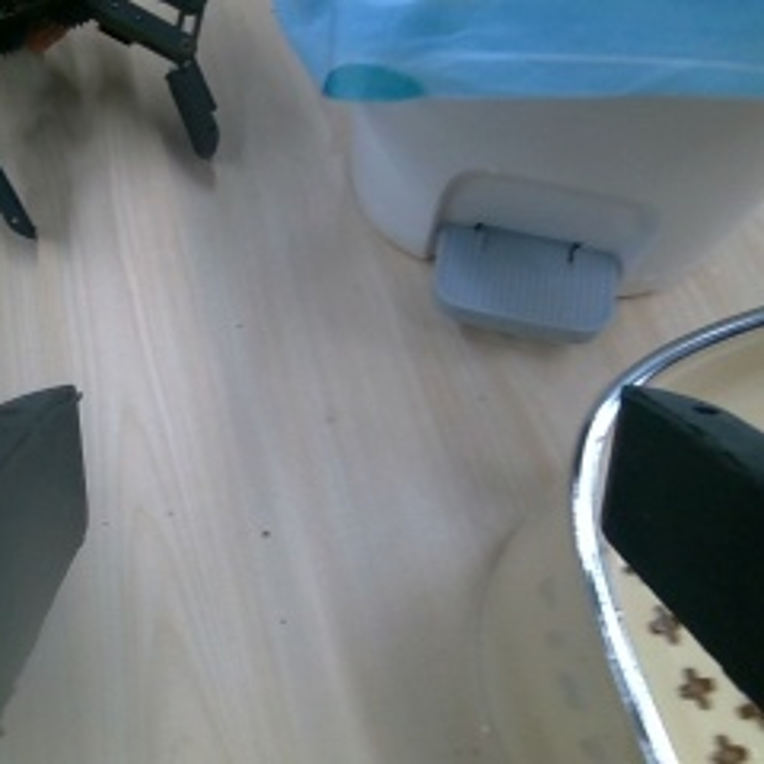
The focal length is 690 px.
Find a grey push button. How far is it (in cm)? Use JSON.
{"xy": [523, 284], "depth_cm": 26.2}
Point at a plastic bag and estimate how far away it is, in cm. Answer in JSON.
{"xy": [383, 49], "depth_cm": 14.4}
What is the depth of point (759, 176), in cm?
21.4
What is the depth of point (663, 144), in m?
0.20
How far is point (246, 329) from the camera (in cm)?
29.3
